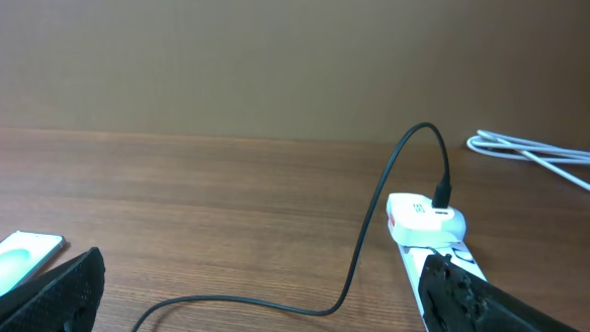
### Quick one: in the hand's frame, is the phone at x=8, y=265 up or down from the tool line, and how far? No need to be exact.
It's 18cm down in the gripper's frame.

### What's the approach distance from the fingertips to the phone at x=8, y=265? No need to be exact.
Around 18cm forward.

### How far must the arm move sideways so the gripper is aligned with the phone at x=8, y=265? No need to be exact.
Maybe 26cm to the left.

